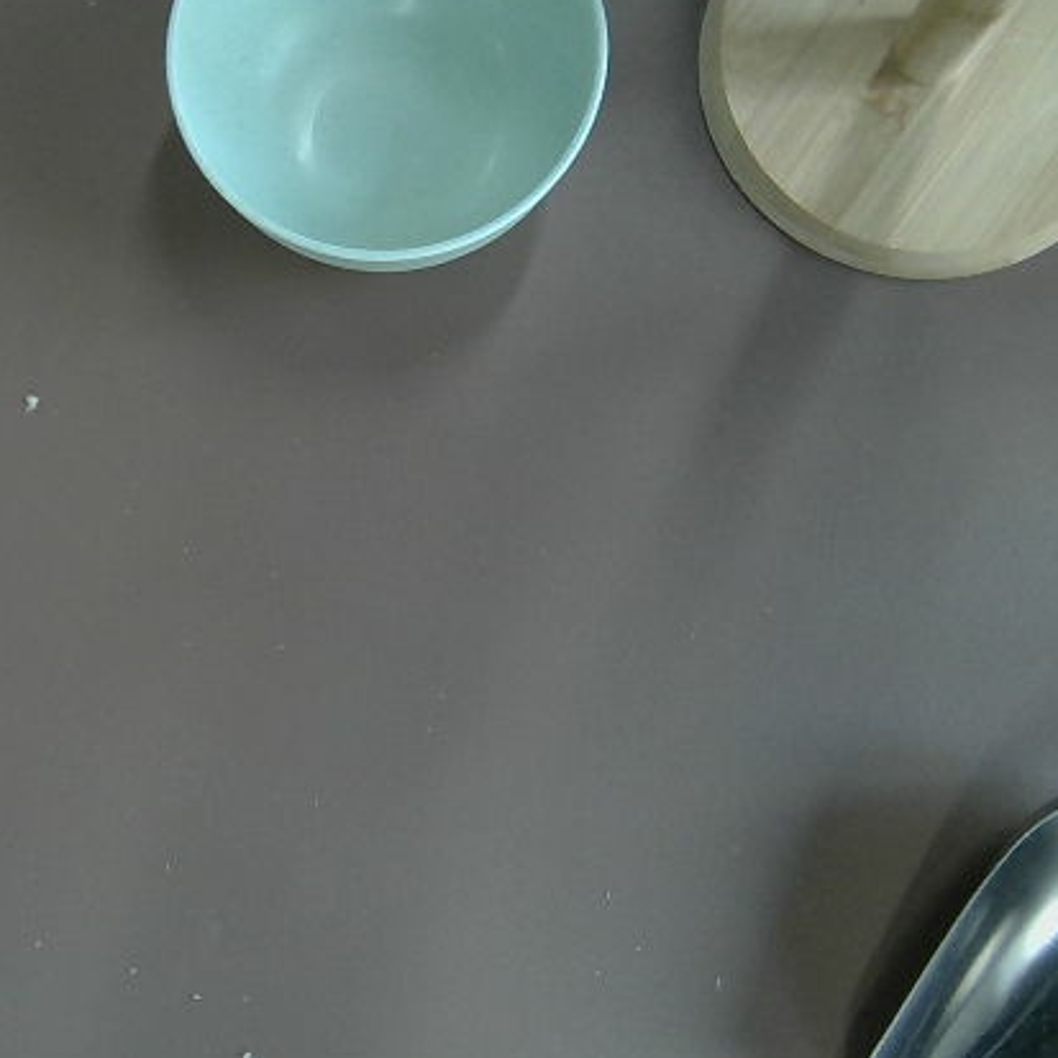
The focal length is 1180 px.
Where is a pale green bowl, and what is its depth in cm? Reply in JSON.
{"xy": [380, 101], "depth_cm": 40.6}
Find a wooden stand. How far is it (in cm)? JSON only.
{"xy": [926, 111], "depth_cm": 39.5}
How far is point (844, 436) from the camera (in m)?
0.395
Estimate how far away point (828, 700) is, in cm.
38.5
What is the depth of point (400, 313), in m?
0.408
